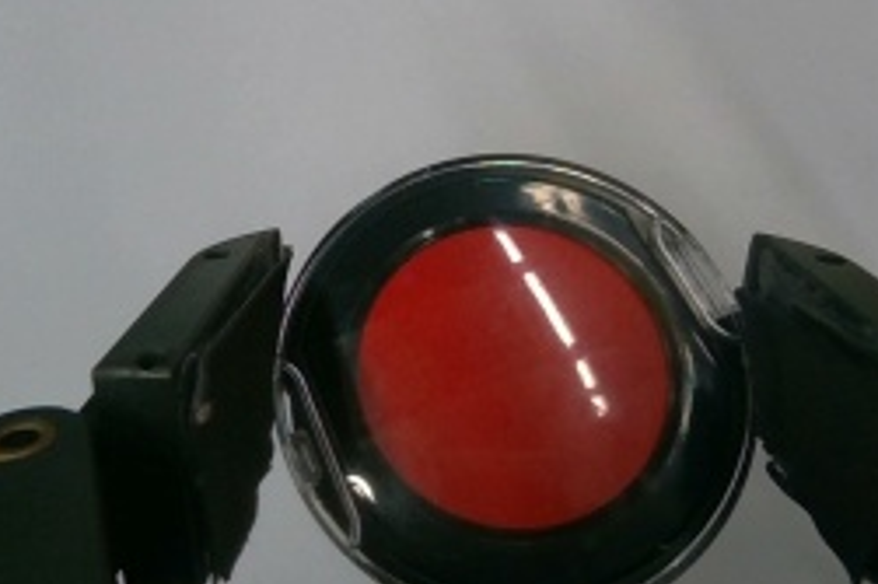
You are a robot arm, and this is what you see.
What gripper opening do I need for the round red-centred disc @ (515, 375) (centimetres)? 3.3
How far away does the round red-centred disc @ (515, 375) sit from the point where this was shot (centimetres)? 8.1
